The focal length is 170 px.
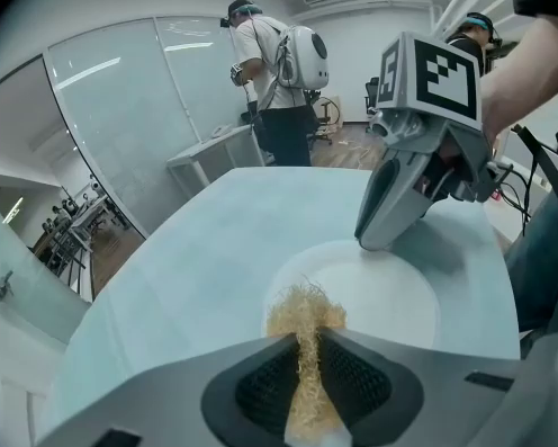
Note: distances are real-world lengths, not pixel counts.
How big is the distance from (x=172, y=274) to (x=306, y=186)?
262 mm

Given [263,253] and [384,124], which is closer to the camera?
[384,124]

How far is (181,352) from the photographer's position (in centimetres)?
13.5

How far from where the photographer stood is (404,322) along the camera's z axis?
0.330ft

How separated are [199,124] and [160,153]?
58.5cm

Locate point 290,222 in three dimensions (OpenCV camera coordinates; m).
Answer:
(0.016, -0.002, 0.240)

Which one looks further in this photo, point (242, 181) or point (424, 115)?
point (242, 181)

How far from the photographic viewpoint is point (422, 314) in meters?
0.098

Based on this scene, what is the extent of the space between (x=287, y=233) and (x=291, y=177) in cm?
16.7

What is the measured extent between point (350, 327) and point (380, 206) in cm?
11.0

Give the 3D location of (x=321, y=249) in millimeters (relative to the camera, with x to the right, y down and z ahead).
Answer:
(46, 28, 181)

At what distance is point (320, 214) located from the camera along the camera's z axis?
23.6cm

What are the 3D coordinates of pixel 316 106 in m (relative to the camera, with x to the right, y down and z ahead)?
(0.572, -1.995, 2.572)

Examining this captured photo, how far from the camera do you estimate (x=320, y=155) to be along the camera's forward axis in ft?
7.376

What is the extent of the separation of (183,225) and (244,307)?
23.8 centimetres

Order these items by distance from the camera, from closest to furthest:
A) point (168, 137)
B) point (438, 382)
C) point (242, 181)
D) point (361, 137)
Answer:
point (438, 382) < point (242, 181) < point (168, 137) < point (361, 137)

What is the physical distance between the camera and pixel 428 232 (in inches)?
6.28

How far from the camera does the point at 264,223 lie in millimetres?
255

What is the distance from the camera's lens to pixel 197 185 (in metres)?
1.747

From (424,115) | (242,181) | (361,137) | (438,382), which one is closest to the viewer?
(438,382)

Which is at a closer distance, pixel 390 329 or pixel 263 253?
pixel 390 329

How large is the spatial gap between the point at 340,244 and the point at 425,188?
0.103m

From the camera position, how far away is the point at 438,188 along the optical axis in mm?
106
